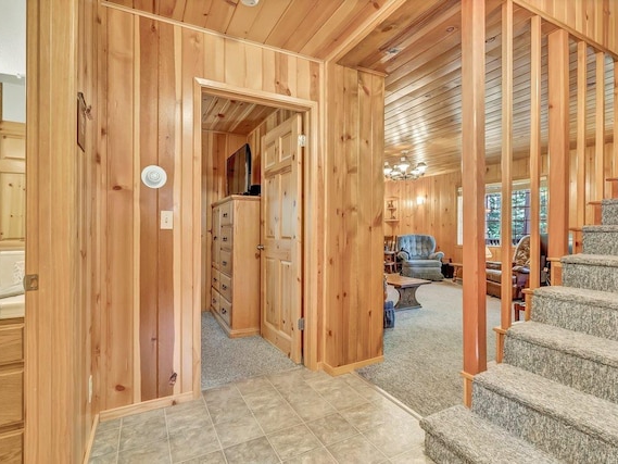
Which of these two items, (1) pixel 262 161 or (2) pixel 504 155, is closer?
(2) pixel 504 155

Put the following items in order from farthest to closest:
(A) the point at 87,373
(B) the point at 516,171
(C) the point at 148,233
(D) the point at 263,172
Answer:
(B) the point at 516,171 > (D) the point at 263,172 > (C) the point at 148,233 > (A) the point at 87,373

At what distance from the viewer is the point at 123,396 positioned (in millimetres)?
1981

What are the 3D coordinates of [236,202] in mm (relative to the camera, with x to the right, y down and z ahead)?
(-748, -305, 3454)

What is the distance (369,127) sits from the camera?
8.59 feet

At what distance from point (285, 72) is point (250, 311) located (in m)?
2.30

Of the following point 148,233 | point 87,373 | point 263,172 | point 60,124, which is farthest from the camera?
point 263,172

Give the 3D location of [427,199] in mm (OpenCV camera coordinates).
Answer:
(2990, -823, 8311)

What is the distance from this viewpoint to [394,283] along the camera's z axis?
4.29 metres

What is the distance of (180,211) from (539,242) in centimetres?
218

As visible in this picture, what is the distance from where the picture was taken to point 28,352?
1.21 metres

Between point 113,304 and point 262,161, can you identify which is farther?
point 262,161

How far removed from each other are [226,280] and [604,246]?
3258 mm

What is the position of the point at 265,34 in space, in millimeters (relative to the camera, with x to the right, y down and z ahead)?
(-284, -1306, 2201)

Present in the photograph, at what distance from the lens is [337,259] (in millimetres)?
2491

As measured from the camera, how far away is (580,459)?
47.5 inches

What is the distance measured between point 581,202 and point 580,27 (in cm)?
118

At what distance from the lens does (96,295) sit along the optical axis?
1874mm

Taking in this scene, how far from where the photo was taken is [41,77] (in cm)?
120

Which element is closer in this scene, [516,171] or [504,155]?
[504,155]

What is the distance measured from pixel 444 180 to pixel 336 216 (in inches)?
246

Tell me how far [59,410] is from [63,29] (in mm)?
1392

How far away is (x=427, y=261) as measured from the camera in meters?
7.02
